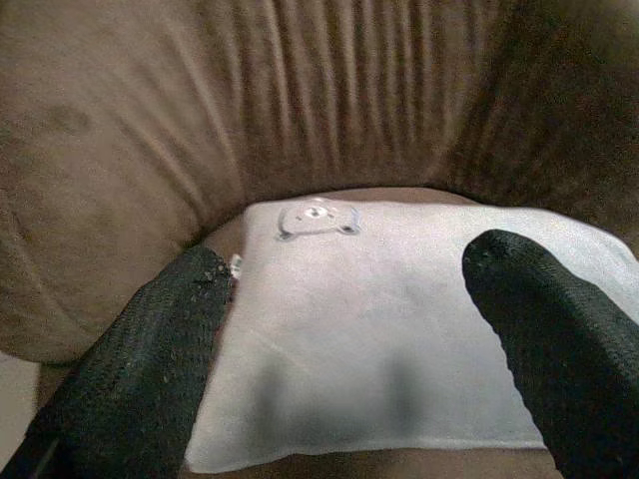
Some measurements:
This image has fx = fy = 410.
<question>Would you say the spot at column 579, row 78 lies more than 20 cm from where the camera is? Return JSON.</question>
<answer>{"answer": true}</answer>
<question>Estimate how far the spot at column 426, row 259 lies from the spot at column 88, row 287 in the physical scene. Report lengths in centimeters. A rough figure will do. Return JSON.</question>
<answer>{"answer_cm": 25}</answer>
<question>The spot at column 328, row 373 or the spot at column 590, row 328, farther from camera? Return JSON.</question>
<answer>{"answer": "spot at column 328, row 373"}</answer>
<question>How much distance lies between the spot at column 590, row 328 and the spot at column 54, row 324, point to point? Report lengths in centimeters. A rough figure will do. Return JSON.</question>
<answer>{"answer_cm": 32}</answer>
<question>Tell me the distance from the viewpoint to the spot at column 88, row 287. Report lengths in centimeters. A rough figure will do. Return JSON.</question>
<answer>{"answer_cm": 30}</answer>
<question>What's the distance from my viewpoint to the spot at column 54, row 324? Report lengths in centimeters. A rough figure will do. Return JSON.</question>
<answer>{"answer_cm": 28}</answer>
